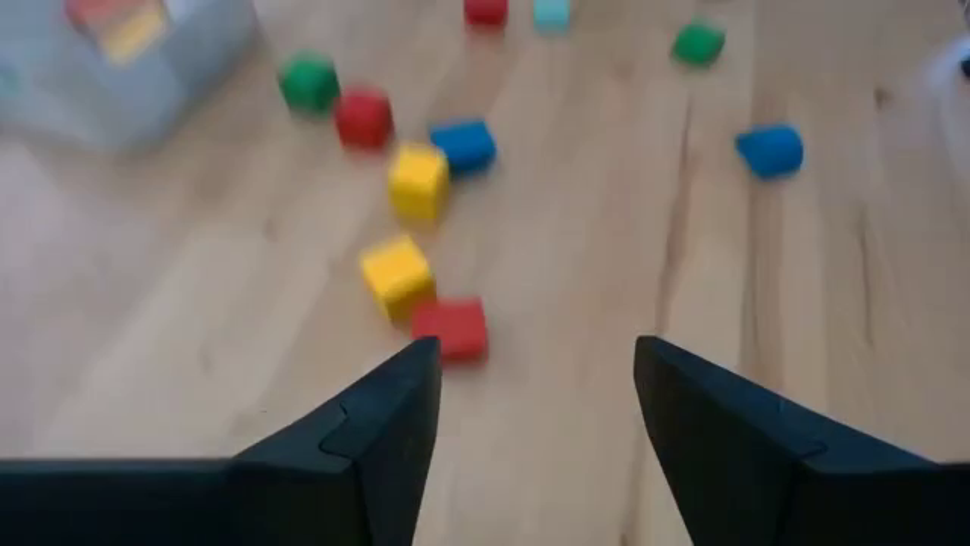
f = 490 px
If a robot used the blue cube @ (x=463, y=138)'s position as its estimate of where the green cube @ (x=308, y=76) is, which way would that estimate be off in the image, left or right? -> right
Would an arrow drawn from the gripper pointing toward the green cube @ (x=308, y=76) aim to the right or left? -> left
